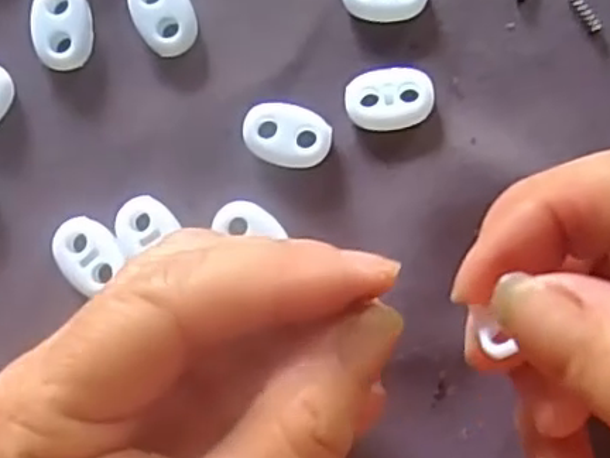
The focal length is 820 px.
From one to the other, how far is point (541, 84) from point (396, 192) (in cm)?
4.8

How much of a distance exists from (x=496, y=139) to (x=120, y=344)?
11.0cm

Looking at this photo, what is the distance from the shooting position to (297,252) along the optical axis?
15.9 centimetres

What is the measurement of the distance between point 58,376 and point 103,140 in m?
0.085

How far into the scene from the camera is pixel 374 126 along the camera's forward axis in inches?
8.22

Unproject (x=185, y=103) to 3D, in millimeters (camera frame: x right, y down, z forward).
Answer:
(-32, -33, 218)

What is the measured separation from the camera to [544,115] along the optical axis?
0.210m

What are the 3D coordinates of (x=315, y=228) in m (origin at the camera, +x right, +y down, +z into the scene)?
(0.003, 0.000, 0.210)

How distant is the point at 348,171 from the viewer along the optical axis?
0.212 meters

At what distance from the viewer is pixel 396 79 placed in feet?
0.677

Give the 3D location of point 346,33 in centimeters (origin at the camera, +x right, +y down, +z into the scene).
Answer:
(1.1, -5.2, 21.5)

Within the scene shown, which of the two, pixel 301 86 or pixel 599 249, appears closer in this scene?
pixel 599 249

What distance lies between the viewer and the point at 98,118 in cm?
22.1

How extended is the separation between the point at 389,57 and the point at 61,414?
120 mm

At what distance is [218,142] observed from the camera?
0.710 ft

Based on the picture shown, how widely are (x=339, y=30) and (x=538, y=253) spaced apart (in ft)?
0.302

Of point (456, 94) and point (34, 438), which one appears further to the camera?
point (456, 94)

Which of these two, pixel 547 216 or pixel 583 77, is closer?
pixel 547 216

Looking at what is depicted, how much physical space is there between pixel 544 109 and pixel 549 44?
17 millimetres

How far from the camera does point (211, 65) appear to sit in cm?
21.7

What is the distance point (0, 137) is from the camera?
222 mm
